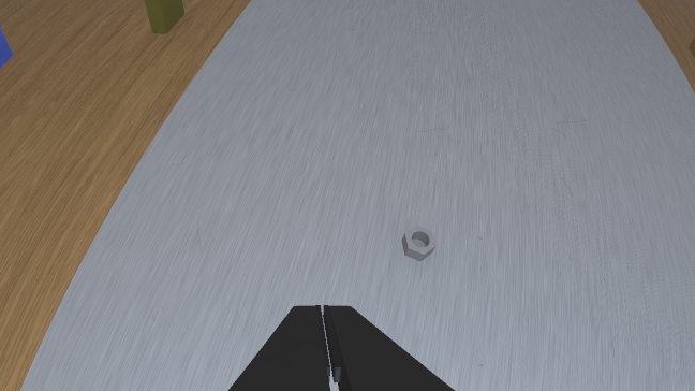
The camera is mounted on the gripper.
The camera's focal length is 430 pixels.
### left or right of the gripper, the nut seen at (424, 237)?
Right, that's it.

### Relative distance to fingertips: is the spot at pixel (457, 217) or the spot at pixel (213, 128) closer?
The spot at pixel (457, 217) is the closer one.

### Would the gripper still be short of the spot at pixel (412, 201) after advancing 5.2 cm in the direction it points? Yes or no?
Yes.

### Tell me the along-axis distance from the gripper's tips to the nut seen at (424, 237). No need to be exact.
10 cm forward.

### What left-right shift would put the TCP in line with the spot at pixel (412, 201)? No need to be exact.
Roughly 6 cm right for the spot at pixel (412, 201).

